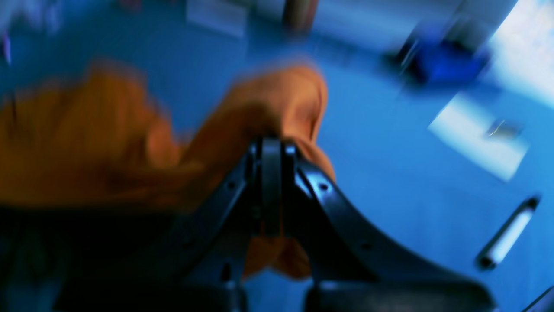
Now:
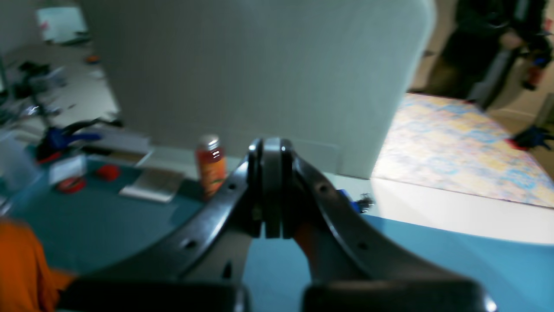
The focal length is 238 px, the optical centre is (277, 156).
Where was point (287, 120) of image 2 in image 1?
out of view
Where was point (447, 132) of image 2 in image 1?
out of view
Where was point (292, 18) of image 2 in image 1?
out of view
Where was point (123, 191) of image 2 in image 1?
[190, 19]
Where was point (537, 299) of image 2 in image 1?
out of view
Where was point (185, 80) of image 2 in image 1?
out of view
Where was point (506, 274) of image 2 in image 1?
out of view
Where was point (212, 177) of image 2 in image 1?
[304, 0]
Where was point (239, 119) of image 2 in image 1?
out of view
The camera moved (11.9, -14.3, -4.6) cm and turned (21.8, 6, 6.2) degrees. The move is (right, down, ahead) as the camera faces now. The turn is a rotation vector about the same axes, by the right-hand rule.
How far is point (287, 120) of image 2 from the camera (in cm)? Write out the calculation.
Match in image 1: out of view, so can't triangulate
Depth by eye ≈ 58.9 cm
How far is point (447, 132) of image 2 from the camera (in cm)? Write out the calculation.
Match in image 1: out of view, so can't triangulate
Depth by eye ≈ 96.4 cm
